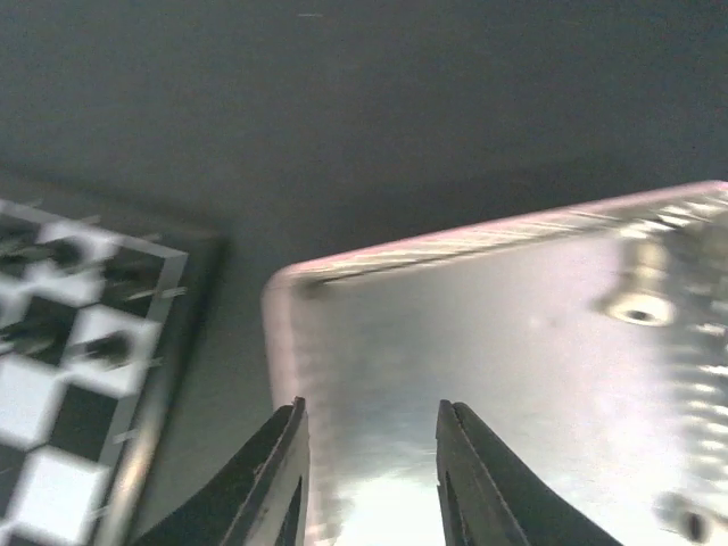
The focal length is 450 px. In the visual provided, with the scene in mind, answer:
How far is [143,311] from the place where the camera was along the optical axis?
0.192m

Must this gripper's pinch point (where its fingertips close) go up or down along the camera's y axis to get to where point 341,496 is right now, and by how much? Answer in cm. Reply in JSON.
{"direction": "down", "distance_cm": 6.0}

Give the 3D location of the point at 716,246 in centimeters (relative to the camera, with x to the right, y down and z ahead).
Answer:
(13.8, -1.1, 17.0)

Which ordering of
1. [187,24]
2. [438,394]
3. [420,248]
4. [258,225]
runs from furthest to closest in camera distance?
1. [187,24]
2. [258,225]
3. [438,394]
4. [420,248]

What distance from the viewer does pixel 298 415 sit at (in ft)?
0.288

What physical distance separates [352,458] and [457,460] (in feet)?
0.394

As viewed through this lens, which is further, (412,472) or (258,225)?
(258,225)

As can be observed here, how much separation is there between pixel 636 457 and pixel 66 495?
0.772ft

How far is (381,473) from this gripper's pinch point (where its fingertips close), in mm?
104

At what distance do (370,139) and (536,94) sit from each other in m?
0.082

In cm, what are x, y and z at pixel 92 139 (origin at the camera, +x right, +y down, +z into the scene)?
(-13.6, -6.9, 22.5)

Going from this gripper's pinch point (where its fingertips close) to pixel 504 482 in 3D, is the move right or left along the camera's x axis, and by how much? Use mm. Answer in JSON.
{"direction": "right", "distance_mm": 17}

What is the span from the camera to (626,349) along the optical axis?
18.6 centimetres

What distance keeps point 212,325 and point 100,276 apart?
0.174 feet

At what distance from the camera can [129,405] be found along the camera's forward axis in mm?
187

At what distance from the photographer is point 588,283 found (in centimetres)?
19.2

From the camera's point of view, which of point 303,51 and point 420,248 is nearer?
point 420,248

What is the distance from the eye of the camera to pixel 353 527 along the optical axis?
18.4cm

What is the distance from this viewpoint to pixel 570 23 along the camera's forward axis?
21.6 centimetres

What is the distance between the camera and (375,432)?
18.9 centimetres

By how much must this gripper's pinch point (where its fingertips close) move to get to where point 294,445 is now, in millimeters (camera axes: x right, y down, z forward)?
(-15, -2, -15)

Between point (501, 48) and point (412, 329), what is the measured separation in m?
0.144

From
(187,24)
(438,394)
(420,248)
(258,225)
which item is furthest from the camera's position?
(187,24)

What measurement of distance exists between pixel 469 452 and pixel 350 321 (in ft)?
0.424

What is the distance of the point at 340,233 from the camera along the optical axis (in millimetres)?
207

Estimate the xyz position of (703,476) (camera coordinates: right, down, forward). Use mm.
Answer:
(138, 81, 176)

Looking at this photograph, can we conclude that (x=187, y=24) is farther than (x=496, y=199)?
Yes
